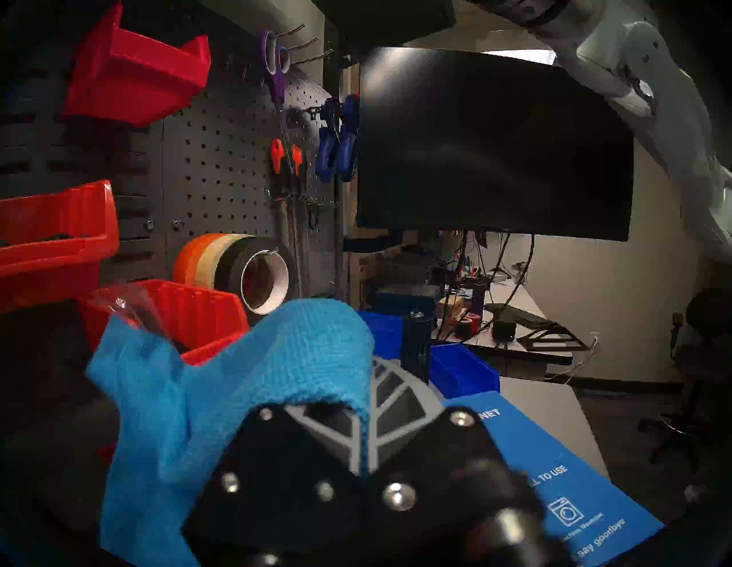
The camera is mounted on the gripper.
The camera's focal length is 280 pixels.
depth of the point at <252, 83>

42.8 cm.

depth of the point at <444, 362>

74.7 cm.

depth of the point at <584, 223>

53.3 cm.

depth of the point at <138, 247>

29.8 cm.

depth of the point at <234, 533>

4.5 cm.

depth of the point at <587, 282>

202.8 cm.

